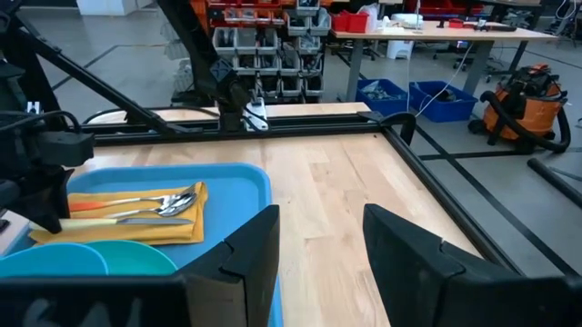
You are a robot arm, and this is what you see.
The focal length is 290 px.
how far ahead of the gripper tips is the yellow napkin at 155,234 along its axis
246 millimetres in the pointing direction.
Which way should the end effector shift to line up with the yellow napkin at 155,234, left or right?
The yellow napkin at 155,234? left.
